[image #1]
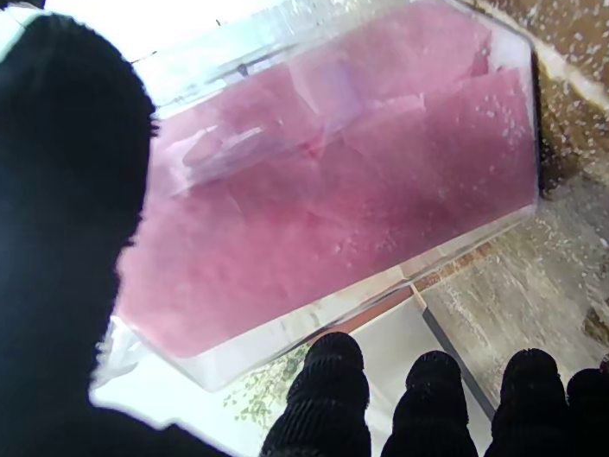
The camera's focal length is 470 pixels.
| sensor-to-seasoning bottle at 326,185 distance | 9.8 cm |
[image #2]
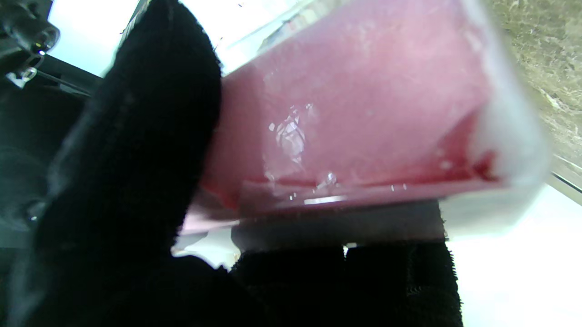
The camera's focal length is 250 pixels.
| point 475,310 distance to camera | 43.5 cm |
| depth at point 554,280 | 38.3 cm |
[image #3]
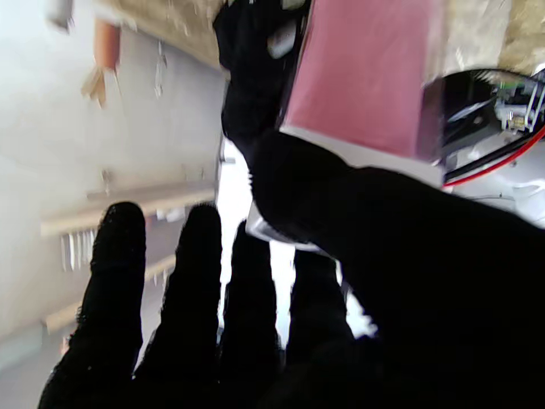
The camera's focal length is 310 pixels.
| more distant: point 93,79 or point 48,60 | point 93,79 |
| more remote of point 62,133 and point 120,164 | point 120,164 |
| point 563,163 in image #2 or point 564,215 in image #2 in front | point 563,163 in image #2 |
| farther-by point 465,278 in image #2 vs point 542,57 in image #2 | 26.6 cm |
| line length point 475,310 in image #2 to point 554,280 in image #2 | 12.8 cm |
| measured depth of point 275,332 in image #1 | 11.6 cm |
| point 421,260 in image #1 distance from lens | 11.6 cm |
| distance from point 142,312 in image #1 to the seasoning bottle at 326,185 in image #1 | 4.4 cm |
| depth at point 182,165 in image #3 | 95.0 cm |
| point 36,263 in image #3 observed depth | 57.1 cm |
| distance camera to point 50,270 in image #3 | 60.2 cm |
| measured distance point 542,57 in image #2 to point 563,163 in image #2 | 22.8 cm |
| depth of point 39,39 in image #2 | 11.7 cm |
